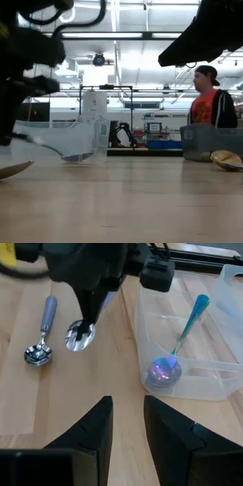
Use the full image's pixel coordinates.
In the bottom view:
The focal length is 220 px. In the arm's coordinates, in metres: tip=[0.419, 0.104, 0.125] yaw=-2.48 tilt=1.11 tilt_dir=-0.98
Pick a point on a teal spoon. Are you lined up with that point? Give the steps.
Teal spoon: pixel (180, 344)
Where the gripper would land, going straight down: (100, 480)
Gap right in the image ≈ 0.118 m
Gap up in the image ≈ 0.201 m
Image right, in the arm's axes = (cos(yaw), sin(yaw)) = (cos(-2.48), sin(-2.48)) = (-0.789, -0.614)
Image up, in the arm's axes = (-sin(yaw), cos(yaw)) = (0.614, -0.789)
Move = gap right · image right + gap up · image up = 0.118 · (-0.789, -0.614) + 0.201 · (0.614, -0.789) = (0.030, -0.231) m
Goal = tip + move = (0.419, 0.104) + (0.030, -0.231) = (0.449, -0.127) m
Distance to move = √(0.030² + (-0.231)²) = 0.233 m
Lined up (within 0.02 m)? 0.233 ≥ 0.02, so no
